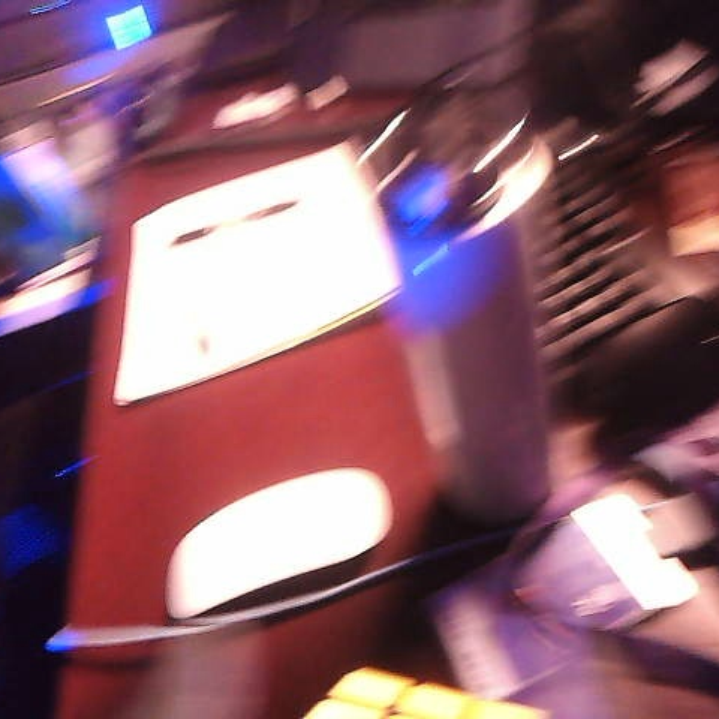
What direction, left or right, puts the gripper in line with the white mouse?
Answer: left
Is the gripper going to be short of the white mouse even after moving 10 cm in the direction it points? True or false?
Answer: true
